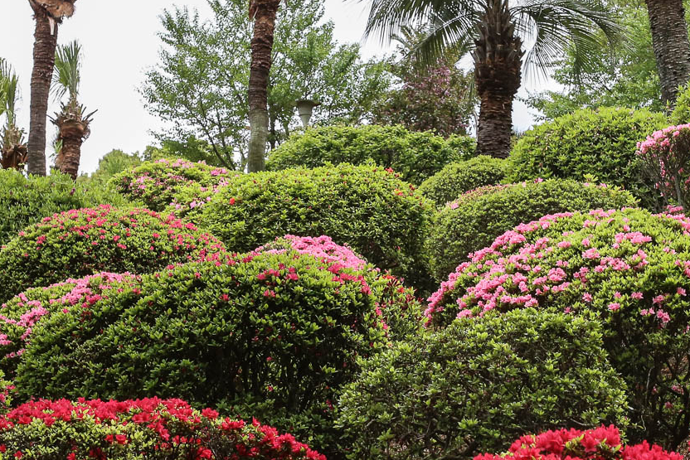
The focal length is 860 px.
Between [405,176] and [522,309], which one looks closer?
[522,309]

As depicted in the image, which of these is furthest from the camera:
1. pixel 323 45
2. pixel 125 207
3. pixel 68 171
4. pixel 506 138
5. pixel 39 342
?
pixel 323 45

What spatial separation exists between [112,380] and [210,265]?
3.10 feet

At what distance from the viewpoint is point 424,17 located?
18.3 m

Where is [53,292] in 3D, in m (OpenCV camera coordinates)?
(-2.57, 0.54, 7.93)

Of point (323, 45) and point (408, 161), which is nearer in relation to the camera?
point (408, 161)

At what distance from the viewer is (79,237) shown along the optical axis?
31.2 feet

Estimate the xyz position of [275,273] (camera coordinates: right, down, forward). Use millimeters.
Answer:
(-425, 274, 5515)

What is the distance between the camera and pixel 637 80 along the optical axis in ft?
91.1

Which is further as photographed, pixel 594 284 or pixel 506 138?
pixel 506 138

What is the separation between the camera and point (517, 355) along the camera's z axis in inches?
180

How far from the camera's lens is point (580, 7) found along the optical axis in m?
17.7

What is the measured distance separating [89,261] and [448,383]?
5.89 metres

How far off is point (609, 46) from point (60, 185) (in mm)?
12250

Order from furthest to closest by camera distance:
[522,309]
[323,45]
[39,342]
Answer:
[323,45]
[39,342]
[522,309]

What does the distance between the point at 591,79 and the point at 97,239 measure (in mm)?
25710

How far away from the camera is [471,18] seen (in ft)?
59.8

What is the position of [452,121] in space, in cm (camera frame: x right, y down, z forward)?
(425, -425, 3309)

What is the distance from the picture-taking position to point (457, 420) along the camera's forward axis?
14.4 feet

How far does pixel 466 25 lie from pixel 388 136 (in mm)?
2955

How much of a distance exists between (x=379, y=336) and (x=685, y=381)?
200cm

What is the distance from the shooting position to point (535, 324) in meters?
4.63

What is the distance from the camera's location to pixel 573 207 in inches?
376
